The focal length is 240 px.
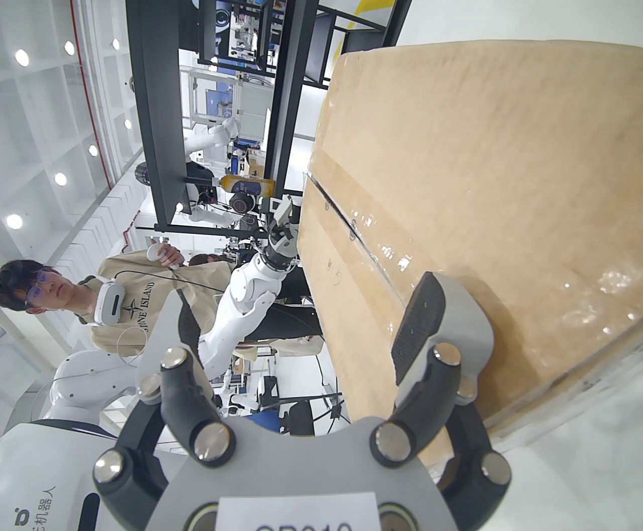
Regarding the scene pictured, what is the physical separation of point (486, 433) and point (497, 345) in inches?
1.21

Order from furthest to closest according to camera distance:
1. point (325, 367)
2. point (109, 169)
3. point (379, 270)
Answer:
point (109, 169)
point (325, 367)
point (379, 270)

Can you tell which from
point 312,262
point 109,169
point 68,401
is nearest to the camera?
point 312,262

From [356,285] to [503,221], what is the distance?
0.385 ft

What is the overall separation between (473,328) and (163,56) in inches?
32.59

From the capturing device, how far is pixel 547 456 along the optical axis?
7.31 inches

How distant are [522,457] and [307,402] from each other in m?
1.113

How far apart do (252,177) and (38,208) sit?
4913mm

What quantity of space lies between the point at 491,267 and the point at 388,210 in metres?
0.076

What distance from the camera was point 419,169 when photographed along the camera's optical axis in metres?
0.125

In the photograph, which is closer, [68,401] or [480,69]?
[480,69]

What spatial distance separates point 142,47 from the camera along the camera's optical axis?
44.1 centimetres

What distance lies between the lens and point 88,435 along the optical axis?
1.206 ft

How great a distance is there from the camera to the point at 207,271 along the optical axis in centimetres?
93.9

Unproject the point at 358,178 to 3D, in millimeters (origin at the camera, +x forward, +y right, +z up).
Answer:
(187, 38, 68)

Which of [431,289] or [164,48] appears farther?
[164,48]

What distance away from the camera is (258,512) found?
0.045 metres

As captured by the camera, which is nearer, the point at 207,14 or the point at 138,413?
the point at 138,413

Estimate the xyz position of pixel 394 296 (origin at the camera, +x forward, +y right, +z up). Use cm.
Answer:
(14.6, 5.1, -1.9)

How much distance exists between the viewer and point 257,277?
50.2 cm

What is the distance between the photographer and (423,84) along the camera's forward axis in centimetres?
11.9

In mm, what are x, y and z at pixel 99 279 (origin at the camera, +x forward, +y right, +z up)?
(876, -771, -44)

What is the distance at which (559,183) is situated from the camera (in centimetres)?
6.6
